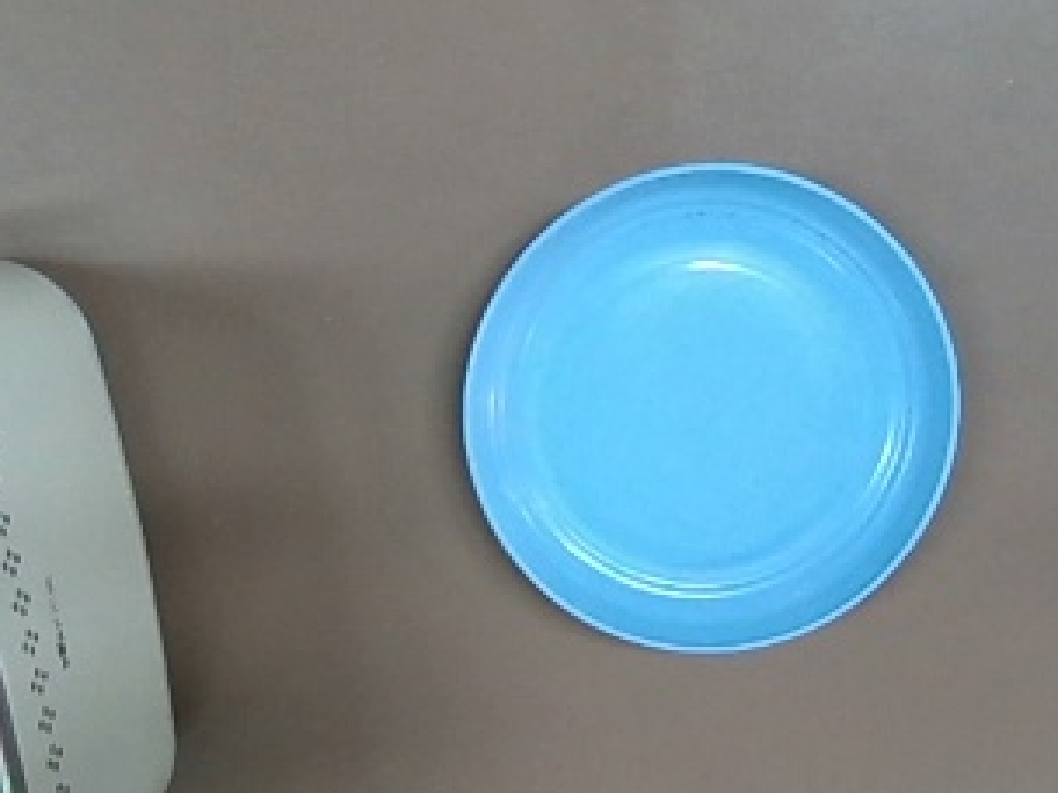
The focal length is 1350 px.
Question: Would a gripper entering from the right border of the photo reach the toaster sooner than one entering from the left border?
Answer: no

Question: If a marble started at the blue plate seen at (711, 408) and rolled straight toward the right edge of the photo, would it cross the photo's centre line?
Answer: no

